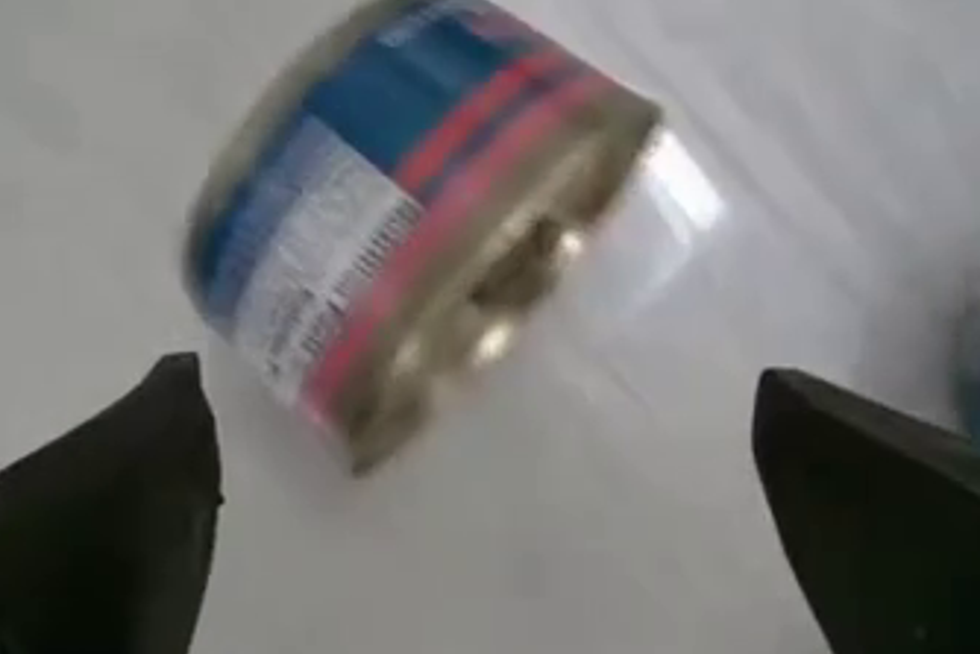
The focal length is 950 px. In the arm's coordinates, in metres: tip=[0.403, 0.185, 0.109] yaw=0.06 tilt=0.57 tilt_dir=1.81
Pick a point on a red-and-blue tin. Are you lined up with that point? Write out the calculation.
Red-and-blue tin: pixel (412, 221)
Where the gripper would land: (513, 413)
Gap right in the picture ≈ -0.011 m
Gap up in the picture ≈ 0.022 m
Picture right, in the arm's axes = (cos(yaw), sin(yaw)) = (cos(0.06), sin(0.06)) = (0.998, 0.060)
Picture up, in the arm's axes = (-sin(yaw), cos(yaw)) = (-0.060, 0.998)
Move = gap right * picture right + gap up * picture up = -0.011 * (0.998, 0.060) + 0.022 * (-0.060, 0.998) = (-0.012, 0.021) m
Goal = tip + move = (0.403, 0.185) + (-0.012, 0.021) = (0.391, 0.206) m
Length of the move = sqrt((-0.012)^2 + 0.021^2) = 0.024 m
Lined up (within 0.02 m)? 0.024 >= 0.02, so no
